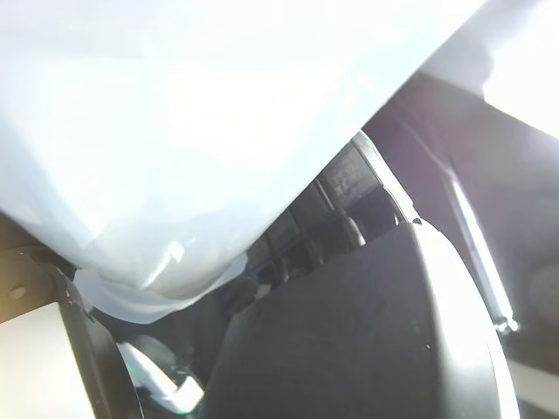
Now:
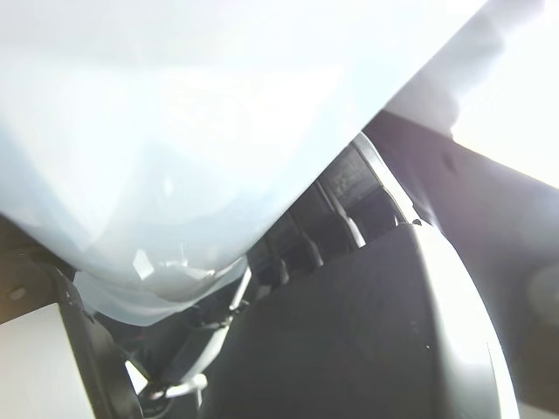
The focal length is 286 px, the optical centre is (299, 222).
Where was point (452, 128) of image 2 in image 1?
[484, 86]
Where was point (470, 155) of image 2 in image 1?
[501, 116]
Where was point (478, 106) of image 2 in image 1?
[514, 63]
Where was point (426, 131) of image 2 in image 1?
[456, 91]
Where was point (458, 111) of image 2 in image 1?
[493, 68]
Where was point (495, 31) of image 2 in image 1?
out of view
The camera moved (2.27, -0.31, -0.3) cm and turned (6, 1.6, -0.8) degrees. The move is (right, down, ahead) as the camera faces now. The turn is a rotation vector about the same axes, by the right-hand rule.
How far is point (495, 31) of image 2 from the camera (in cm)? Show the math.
Match in image 1: out of view, so can't triangulate
Depth: about 31.0 cm
